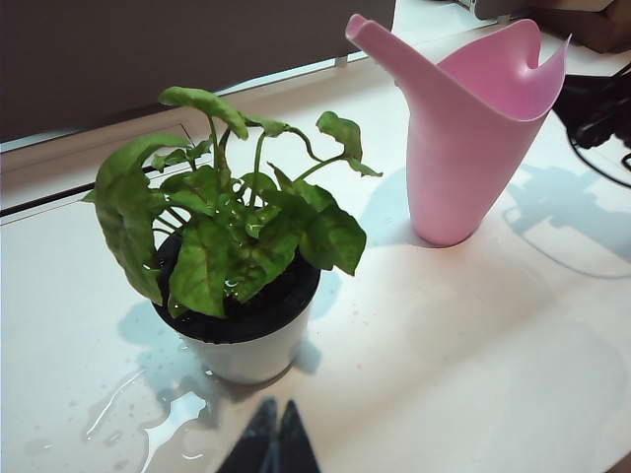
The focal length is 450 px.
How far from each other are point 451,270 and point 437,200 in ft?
0.31

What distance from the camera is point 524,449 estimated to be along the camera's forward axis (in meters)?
0.39

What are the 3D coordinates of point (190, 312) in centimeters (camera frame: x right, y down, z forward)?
(-9.6, 5.4, 32.4)

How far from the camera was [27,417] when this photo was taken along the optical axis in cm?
39.8

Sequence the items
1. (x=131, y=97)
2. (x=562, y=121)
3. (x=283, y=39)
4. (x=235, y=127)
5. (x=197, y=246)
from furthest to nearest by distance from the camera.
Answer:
(x=283, y=39) > (x=131, y=97) > (x=562, y=121) > (x=235, y=127) > (x=197, y=246)

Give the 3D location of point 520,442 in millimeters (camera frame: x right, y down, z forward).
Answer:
(171, 179, 392)

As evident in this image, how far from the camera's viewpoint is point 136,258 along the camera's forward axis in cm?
21.1

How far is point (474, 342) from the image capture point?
1.500 feet

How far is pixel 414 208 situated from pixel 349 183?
0.13 meters

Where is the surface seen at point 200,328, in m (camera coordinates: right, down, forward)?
(-0.087, 0.064, 0.318)

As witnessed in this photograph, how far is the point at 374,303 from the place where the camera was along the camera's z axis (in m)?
0.49

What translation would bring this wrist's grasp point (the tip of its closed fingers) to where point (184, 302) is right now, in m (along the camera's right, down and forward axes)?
(-0.063, -0.004, 0.139)

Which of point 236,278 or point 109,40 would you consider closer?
point 236,278

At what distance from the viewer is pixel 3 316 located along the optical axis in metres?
0.47

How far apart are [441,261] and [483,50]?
0.766 ft

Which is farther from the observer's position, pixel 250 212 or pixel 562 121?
pixel 562 121

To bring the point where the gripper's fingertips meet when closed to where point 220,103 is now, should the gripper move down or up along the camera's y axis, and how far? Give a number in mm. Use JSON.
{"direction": "up", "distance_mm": 121}

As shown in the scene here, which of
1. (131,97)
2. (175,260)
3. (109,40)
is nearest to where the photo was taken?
(175,260)

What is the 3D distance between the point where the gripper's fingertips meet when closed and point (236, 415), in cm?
33.9

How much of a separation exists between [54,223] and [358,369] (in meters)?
0.41

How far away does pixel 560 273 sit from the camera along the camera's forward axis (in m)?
0.52

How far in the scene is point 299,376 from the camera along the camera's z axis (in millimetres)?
429

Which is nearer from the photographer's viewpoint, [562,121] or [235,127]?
[235,127]

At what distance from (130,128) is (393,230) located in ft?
1.44

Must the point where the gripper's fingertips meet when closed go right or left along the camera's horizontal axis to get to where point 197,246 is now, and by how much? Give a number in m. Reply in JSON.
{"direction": "left", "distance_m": 0.063}

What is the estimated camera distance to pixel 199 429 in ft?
1.29

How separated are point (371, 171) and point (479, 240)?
0.27m
